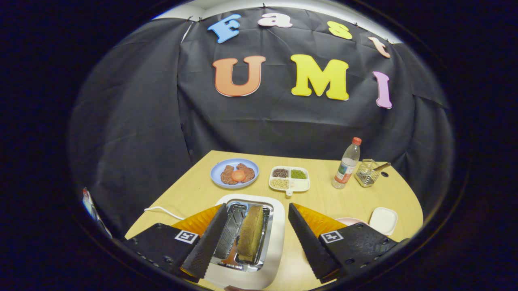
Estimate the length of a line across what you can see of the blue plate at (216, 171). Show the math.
Actual size ≈ 20.3 cm
Opposite edges: (209, 173), (258, 173)
Apparent size = 258 - 209 = 49 px
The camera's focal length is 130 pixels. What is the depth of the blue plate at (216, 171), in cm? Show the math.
Distance from the camera = focal length × actual size / apparent size = 130 × 20.3 / 49 = 53.9 cm
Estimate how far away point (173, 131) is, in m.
0.68
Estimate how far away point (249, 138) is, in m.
0.78
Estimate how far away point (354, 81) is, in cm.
53.9
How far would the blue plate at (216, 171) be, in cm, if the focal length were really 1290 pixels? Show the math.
Distance from the camera = focal length × actual size / apparent size = 1290 × 20.3 / 49 = 534.4 cm
